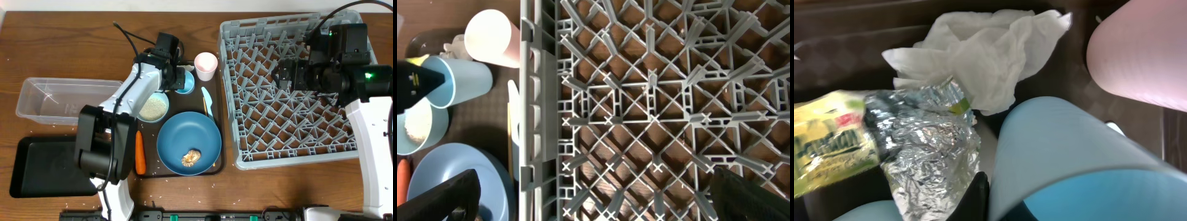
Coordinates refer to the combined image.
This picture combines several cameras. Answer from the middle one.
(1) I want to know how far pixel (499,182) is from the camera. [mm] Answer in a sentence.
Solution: From the lens, pixel (499,182) is about 385 mm away.
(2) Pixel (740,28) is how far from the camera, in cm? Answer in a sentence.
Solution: The range from the camera to pixel (740,28) is 26.2 cm.
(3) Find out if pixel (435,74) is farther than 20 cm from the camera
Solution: yep
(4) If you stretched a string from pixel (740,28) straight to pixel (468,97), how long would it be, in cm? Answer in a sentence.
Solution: The distance from pixel (740,28) to pixel (468,97) is 39.7 cm.
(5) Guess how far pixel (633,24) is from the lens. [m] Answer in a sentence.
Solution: Pixel (633,24) appears at a camera distance of 0.346 m.
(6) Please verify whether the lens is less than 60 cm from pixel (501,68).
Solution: yep
